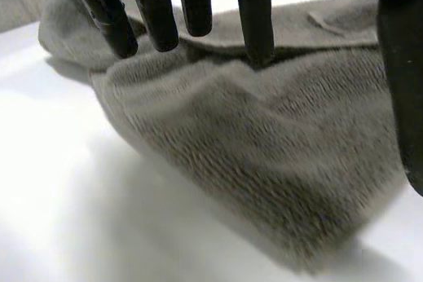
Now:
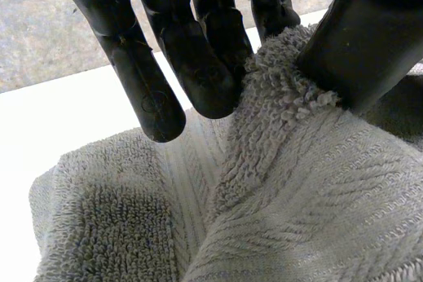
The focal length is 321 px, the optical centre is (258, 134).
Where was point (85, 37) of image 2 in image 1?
out of view
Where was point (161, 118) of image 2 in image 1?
moved
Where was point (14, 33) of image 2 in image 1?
out of view
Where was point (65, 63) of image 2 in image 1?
out of view
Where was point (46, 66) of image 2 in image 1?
out of view
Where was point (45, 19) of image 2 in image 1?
out of view
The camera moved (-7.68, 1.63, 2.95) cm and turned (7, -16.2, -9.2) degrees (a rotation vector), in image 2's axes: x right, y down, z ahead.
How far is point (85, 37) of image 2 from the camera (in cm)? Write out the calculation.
Same point in image 1: out of view, so can't triangulate
Depth ≈ 55.0 cm
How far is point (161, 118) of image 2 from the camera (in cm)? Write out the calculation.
Same point in image 1: it moved, so can't triangulate
Depth ≈ 10.2 cm
